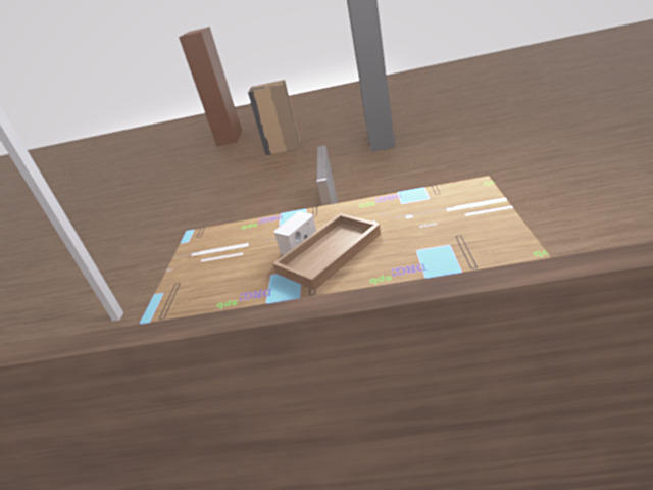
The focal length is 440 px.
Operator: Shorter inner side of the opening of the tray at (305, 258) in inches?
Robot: 3.5
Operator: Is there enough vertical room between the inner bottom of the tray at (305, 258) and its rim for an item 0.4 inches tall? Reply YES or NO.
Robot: YES
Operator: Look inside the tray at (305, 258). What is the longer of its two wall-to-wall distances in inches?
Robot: 7.1
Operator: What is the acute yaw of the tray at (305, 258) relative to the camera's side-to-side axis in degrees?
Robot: 48
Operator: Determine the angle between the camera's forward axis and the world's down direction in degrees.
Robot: 58
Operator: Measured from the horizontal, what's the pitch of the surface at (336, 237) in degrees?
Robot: 0
